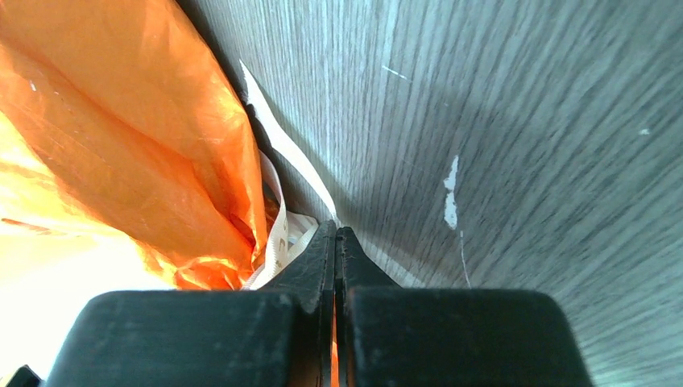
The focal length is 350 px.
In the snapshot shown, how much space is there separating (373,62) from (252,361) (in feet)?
0.258

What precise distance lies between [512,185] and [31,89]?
144mm

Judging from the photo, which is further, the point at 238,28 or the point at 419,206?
the point at 238,28

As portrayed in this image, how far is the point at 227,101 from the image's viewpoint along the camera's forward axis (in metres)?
0.153

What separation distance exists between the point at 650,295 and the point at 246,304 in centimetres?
8.1

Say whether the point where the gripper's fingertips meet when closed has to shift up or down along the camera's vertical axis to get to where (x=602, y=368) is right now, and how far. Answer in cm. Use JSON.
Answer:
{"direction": "down", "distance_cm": 2.9}

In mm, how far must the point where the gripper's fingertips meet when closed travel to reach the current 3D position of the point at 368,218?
18

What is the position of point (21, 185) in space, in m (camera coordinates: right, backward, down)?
(-0.103, -0.110, -0.003)

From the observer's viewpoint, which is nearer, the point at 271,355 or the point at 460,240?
the point at 271,355

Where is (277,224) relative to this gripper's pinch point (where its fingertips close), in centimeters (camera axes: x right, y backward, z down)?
(-2.9, -1.8, -0.2)

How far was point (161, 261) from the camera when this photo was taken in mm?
138

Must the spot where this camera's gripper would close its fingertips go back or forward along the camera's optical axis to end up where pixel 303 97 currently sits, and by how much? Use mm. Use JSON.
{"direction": "back", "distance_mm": 24}

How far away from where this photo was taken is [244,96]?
0.527 ft

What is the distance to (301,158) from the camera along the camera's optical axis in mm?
154

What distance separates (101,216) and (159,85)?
5.6cm

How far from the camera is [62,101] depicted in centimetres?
11.5

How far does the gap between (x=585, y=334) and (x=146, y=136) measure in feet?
0.537

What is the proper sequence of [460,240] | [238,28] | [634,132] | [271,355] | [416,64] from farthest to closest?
1. [238,28]
2. [460,240]
3. [416,64]
4. [634,132]
5. [271,355]

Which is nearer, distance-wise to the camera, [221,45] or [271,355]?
[271,355]

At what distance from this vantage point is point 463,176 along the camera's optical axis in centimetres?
8.9

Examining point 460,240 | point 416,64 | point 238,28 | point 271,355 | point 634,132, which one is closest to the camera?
point 271,355

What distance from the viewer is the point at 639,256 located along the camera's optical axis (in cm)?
6.7

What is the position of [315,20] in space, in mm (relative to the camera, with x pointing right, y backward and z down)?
(-8, -98, -49)

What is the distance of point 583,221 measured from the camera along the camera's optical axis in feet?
0.234

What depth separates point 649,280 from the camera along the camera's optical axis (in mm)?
68

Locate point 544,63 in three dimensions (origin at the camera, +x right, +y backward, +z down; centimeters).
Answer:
(3.5, -6.0, -2.3)

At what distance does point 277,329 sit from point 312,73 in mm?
95
